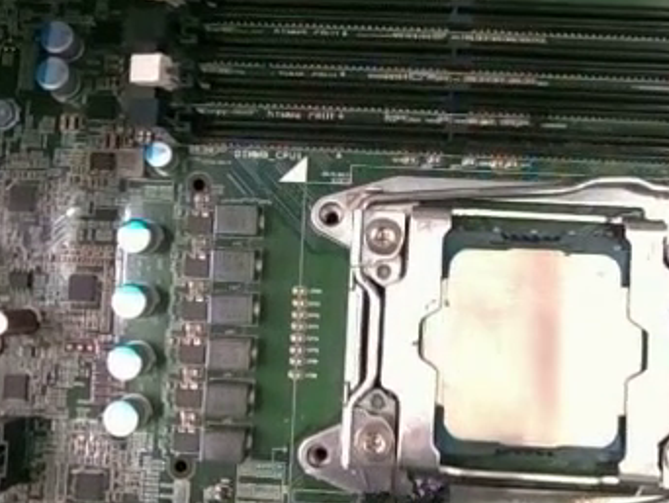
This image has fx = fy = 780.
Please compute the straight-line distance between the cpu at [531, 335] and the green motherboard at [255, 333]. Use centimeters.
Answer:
6.4
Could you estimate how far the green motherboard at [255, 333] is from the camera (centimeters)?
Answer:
18.5
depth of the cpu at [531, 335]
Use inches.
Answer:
6.9
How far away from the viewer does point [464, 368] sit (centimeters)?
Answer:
17.5
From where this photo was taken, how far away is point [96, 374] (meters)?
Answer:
0.187
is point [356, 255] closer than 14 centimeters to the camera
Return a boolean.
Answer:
false
